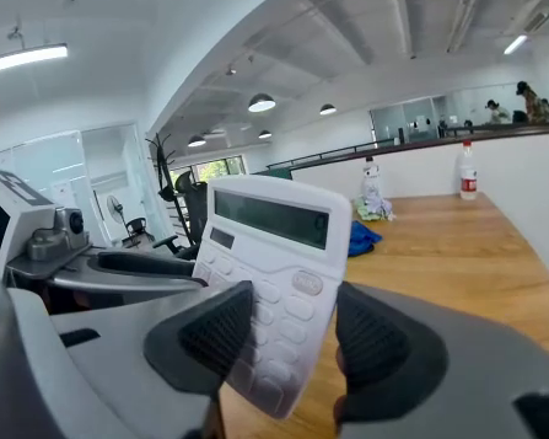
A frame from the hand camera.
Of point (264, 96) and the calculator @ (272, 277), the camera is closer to the calculator @ (272, 277).
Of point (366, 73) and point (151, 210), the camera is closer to point (151, 210).
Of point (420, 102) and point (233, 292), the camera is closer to point (233, 292).
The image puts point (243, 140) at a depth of 5.9 m.
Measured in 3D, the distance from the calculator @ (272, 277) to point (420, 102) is 6.3 m.
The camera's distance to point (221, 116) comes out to 5.2 m.
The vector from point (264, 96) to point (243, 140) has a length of 3.2 m.
